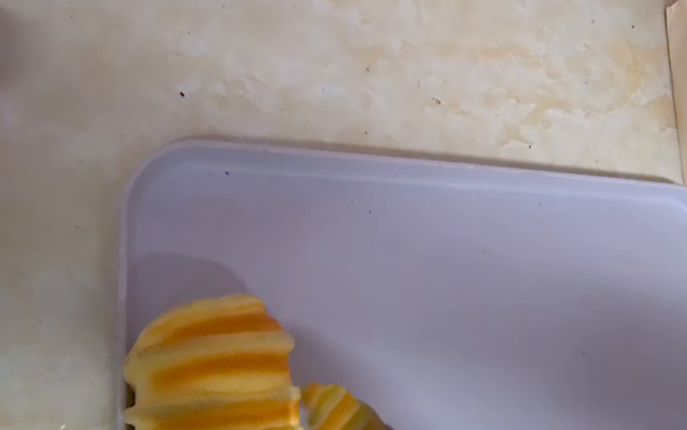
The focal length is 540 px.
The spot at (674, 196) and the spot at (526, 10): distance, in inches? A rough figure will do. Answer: Approximately 6 inches.
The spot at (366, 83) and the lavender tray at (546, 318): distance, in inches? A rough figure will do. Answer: Approximately 6 inches.
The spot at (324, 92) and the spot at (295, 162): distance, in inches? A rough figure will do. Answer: Approximately 2 inches.
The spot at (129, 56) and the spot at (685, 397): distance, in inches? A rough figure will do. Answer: Approximately 15 inches.
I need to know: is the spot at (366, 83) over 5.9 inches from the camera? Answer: yes
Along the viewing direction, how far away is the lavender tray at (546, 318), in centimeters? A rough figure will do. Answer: 31 centimeters, roughly.
